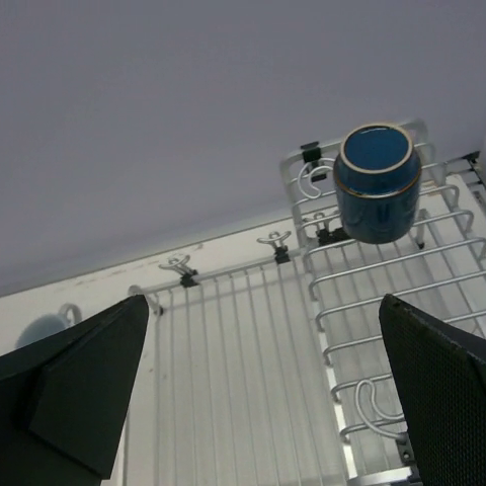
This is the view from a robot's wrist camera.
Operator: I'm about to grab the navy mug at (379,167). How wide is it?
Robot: 6.0 cm
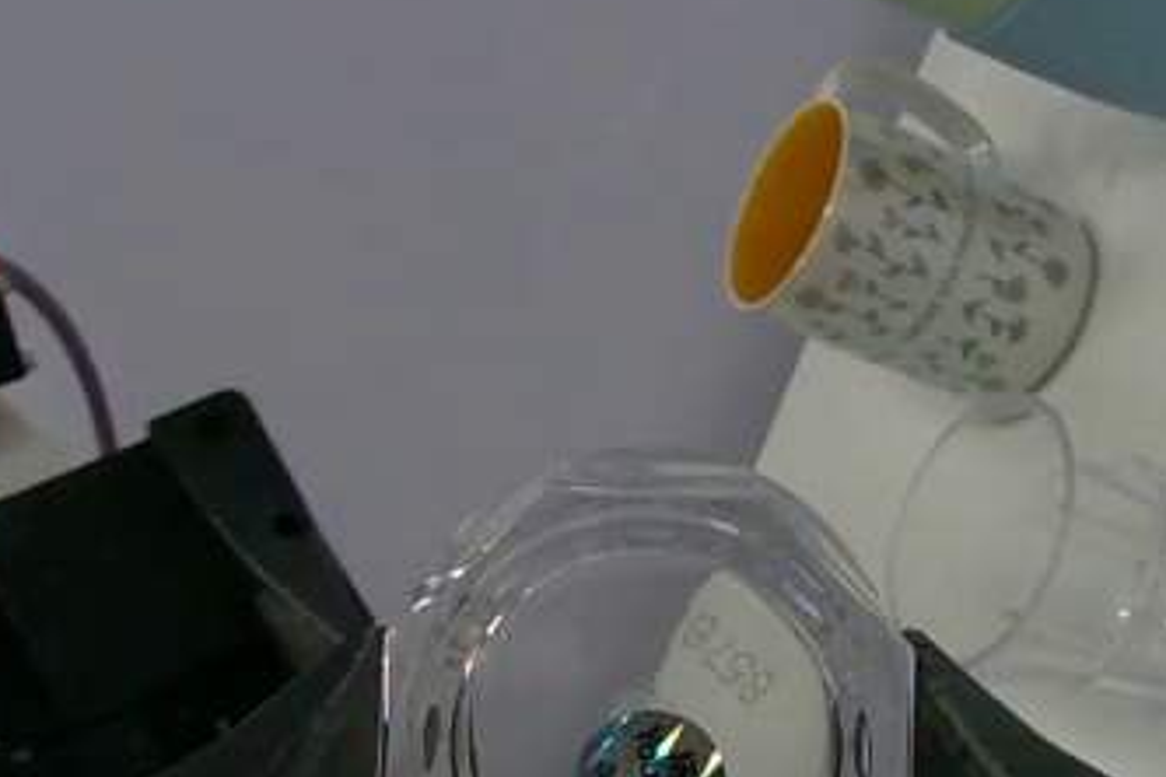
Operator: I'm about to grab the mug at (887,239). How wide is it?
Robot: 14.0 cm
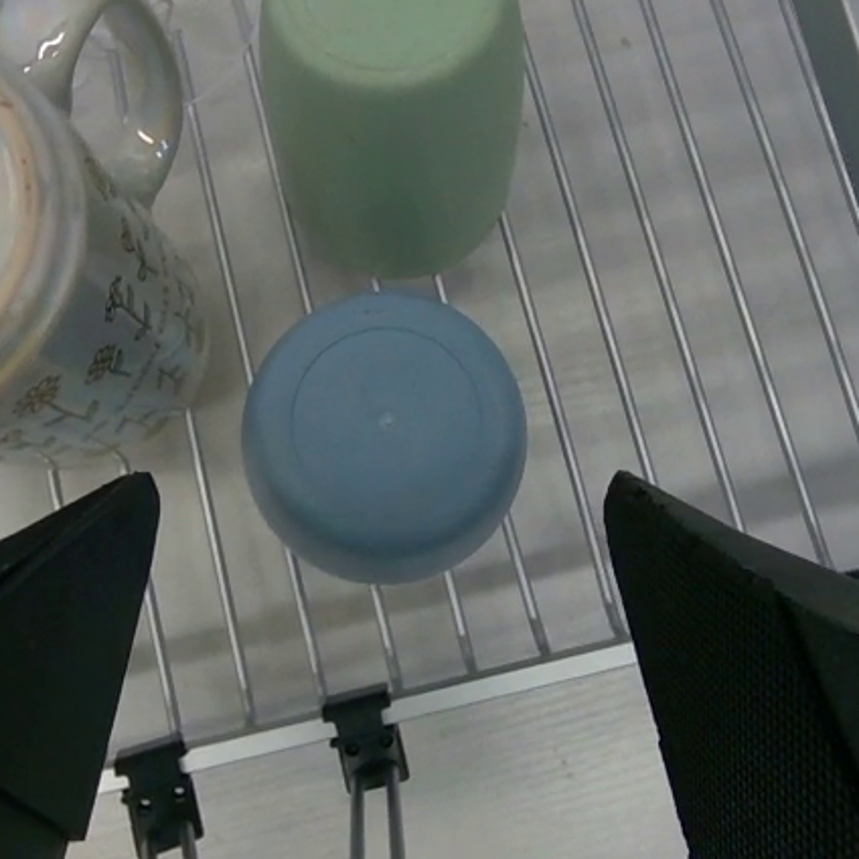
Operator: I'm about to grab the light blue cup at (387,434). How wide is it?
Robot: 5.6 cm
